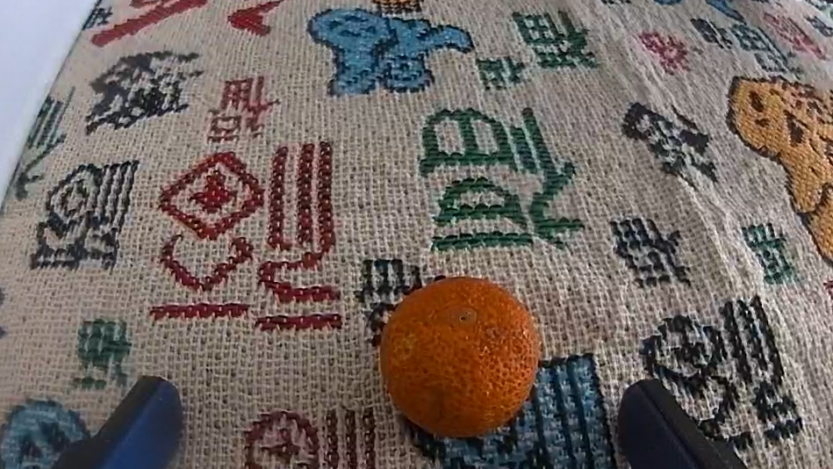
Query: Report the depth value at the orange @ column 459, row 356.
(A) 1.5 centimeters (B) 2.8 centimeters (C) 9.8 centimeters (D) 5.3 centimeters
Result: C
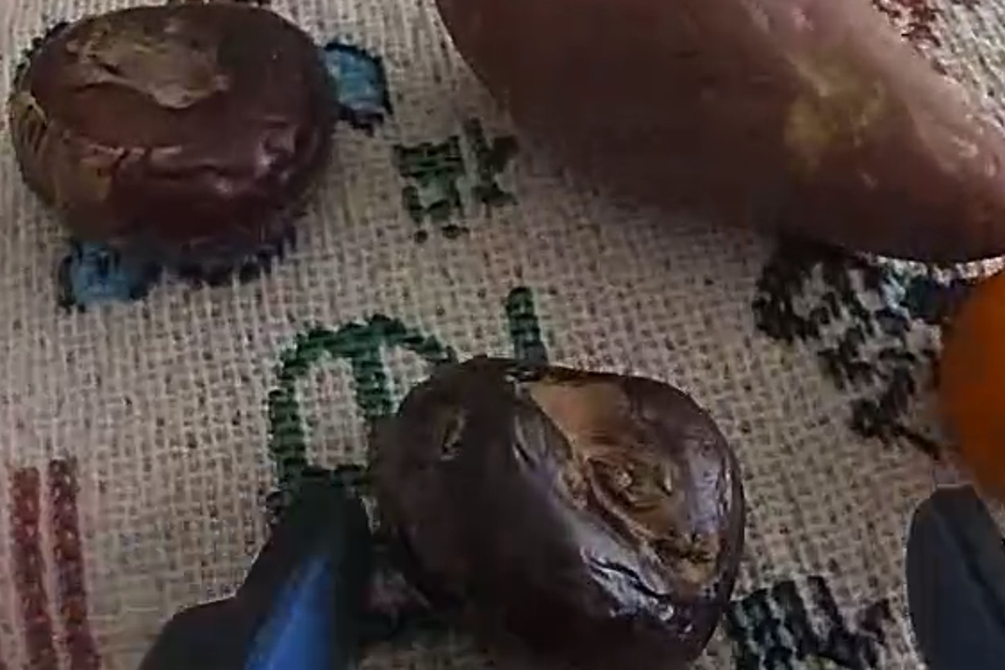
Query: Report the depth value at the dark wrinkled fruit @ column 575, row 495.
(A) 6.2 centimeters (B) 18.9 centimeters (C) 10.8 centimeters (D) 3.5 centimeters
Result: C
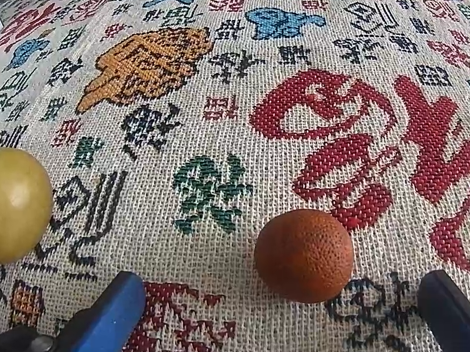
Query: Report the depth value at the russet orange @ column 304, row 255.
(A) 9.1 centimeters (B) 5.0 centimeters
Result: A
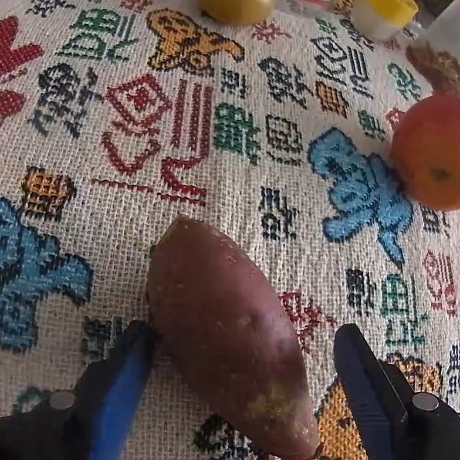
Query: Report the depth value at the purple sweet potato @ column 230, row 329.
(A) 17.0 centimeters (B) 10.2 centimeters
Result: B
